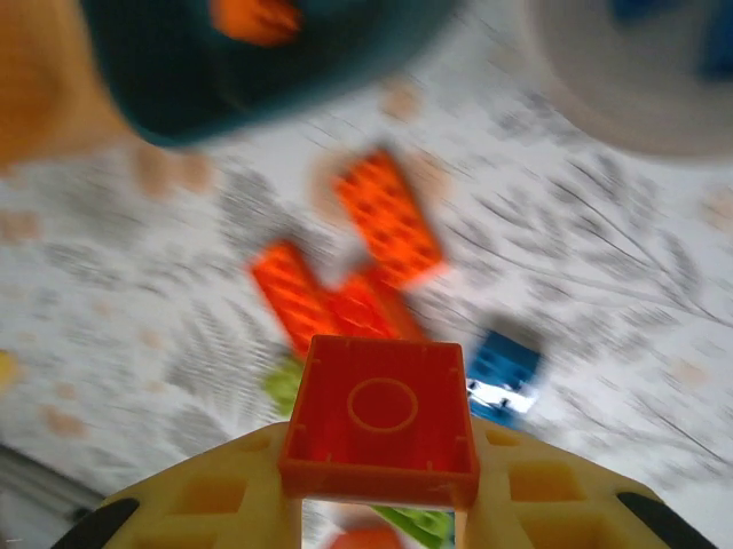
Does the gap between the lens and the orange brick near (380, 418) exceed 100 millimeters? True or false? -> false
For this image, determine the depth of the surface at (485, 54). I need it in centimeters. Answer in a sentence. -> From the lens, the surface at (485, 54) is about 18.4 centimeters away.
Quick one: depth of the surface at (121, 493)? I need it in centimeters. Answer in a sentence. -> Seen from the camera, the surface at (121, 493) lies at a depth of 6.5 centimeters.
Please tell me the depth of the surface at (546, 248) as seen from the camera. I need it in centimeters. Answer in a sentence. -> From the viewpoint of this photo, the surface at (546, 248) is 19.3 centimeters away.
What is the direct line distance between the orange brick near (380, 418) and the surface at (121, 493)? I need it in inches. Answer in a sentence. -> From the orange brick near (380, 418) to the surface at (121, 493) it is 1.6 inches.
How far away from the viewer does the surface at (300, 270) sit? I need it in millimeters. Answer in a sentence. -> The camera is separated from the surface at (300, 270) by 246 millimeters.
